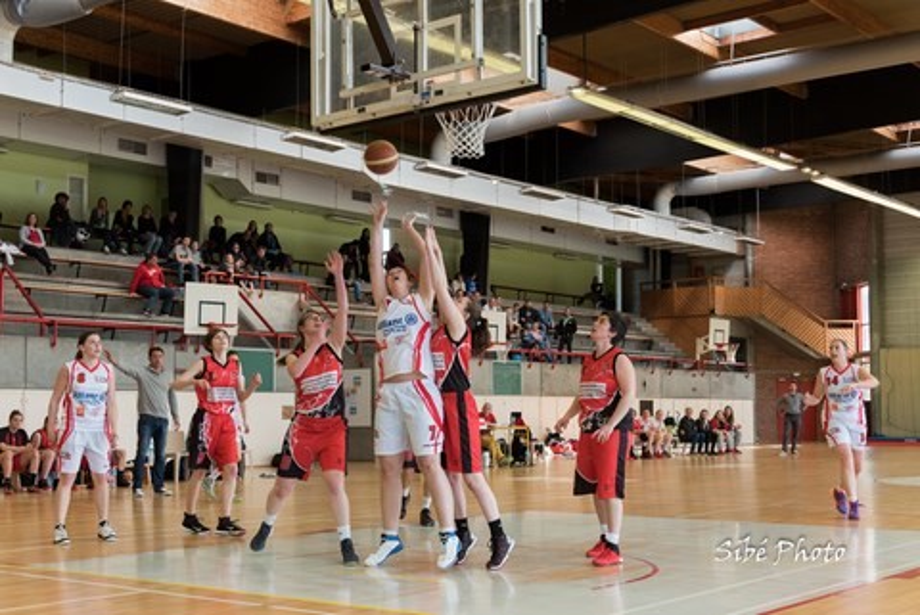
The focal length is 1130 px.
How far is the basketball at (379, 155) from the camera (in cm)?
887.5
